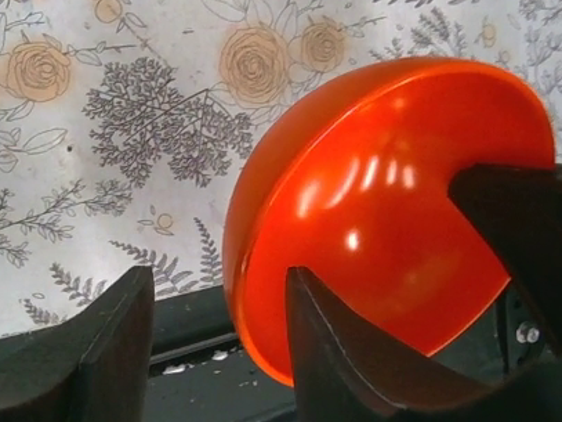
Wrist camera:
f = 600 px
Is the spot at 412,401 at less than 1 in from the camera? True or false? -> false
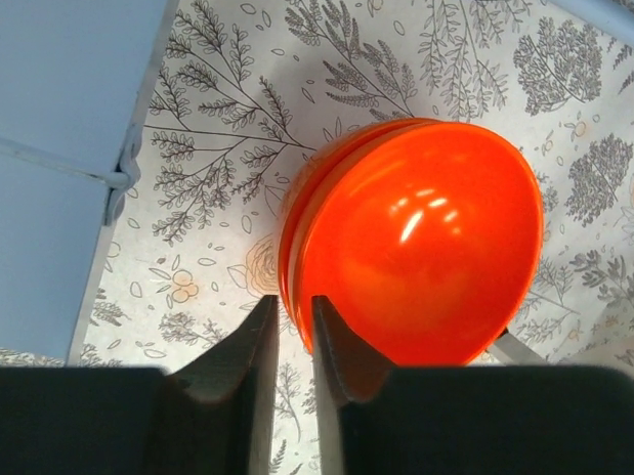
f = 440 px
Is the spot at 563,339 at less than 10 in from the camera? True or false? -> false
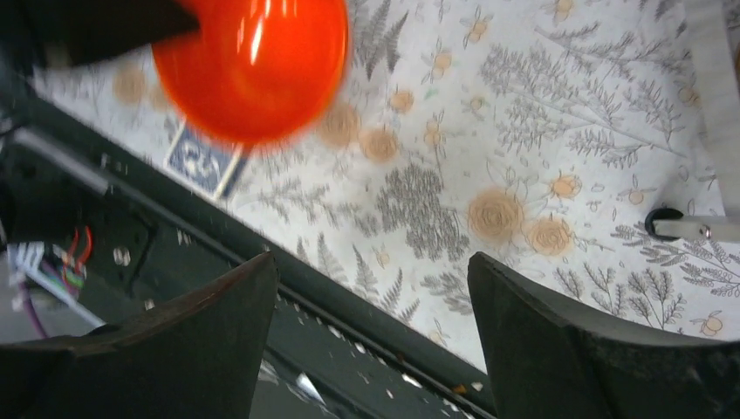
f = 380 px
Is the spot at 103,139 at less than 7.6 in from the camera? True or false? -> false
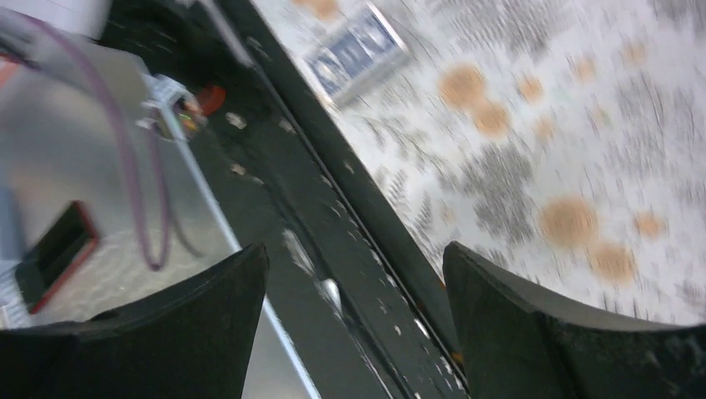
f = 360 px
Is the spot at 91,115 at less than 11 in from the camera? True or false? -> false
